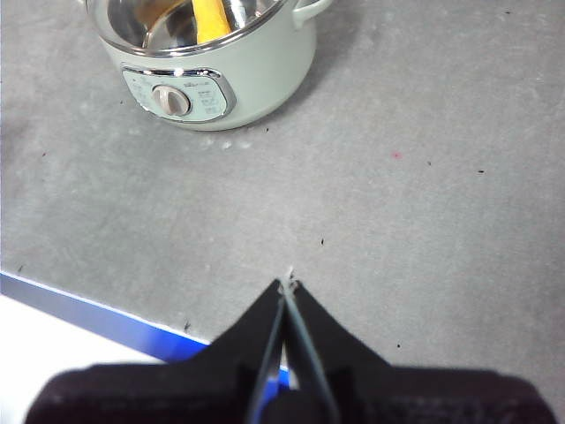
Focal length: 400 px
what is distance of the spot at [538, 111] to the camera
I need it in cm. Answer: It's about 44.3 cm away.
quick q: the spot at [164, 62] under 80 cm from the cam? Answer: Yes.
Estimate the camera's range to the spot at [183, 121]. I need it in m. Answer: Depth: 0.448 m.
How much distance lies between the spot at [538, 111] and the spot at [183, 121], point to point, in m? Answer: About 0.396 m apart.
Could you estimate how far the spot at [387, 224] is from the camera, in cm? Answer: It's about 41.3 cm away.
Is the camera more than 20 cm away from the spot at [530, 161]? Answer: Yes.
